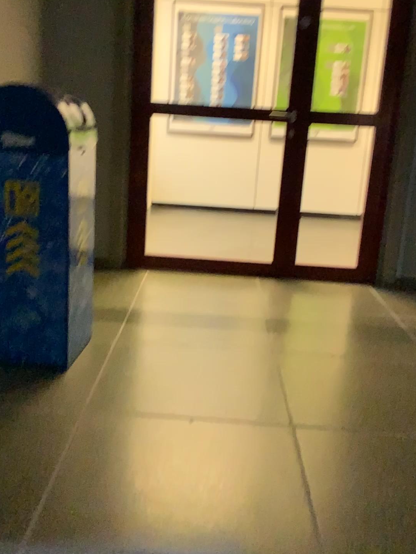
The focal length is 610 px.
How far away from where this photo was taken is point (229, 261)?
4.20 meters

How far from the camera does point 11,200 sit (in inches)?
90.0

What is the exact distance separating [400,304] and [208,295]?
117 centimetres

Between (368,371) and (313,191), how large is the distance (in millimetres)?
2398

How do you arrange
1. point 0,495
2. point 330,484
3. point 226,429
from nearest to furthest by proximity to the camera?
1. point 0,495
2. point 330,484
3. point 226,429

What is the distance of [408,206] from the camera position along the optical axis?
3.94 metres

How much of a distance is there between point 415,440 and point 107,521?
1.10m

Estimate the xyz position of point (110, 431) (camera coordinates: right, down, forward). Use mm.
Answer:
(-324, 514, 2056)

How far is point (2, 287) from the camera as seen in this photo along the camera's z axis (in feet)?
7.80

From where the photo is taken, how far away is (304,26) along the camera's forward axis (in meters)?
3.76

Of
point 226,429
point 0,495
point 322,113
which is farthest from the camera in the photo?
point 322,113

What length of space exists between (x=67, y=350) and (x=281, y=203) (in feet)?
6.52

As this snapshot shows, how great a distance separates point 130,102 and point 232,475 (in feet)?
8.75

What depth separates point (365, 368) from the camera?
108 inches

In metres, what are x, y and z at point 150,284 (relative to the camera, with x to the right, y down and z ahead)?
(-0.36, 0.05, 3.83)

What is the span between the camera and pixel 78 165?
2.42m

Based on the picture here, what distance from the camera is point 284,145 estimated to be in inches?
155

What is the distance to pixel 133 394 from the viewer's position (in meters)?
2.35

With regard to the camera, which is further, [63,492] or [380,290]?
[380,290]

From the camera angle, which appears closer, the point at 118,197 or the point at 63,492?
the point at 63,492

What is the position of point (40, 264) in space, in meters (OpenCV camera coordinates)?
(-0.64, -0.05, 2.35)

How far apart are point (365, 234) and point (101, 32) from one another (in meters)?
2.12

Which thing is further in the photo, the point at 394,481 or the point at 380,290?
the point at 380,290
